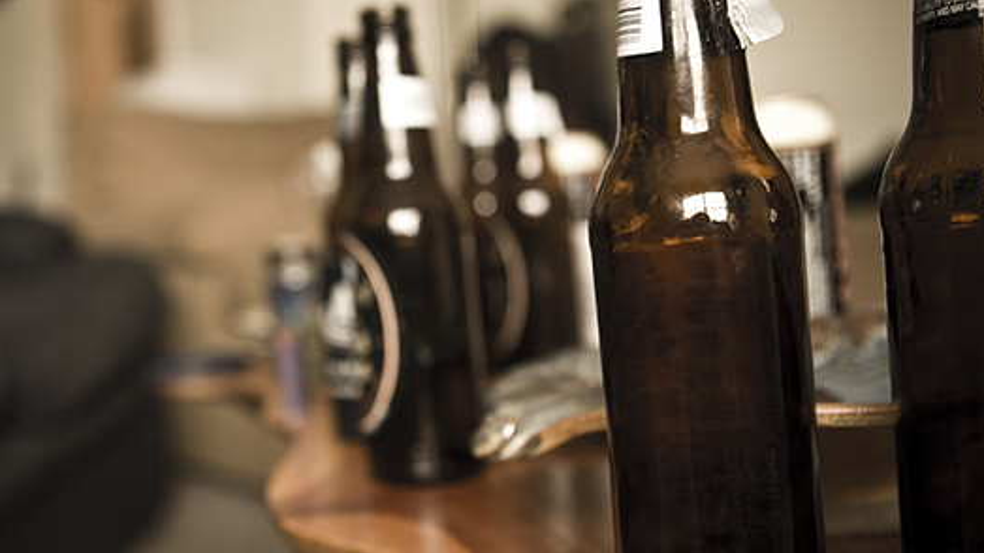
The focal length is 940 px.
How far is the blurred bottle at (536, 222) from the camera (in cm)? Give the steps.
Endpoints: (522, 39), (514, 364)
Actual span ≈ 30.5 cm
Span in the image = sqrt((522 - 514)^2 + (364 - 39)^2) = 325 px
Distance from the camera = focal length * actual span / span in the image = 940 * 30.5 / 325 = 88.2 cm
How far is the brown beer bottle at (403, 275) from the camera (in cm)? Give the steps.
Endpoints: (397, 5), (421, 485)
Actual span ≈ 32.7 cm
Span in the image = sqrt((421 - 397)^2 + (485 - 5)^2) = 481 px
Distance from the camera = focal length * actual span / span in the image = 940 * 32.7 / 481 = 63.9 cm
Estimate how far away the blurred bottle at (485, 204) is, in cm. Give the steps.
Endpoints: (473, 67), (512, 356)
Actual span ≈ 26.8 cm
Span in the image = sqrt((512 - 473)^2 + (356 - 67)^2) = 292 px
Distance from the camera = focal length * actual span / span in the image = 940 * 26.8 / 292 = 86.3 cm
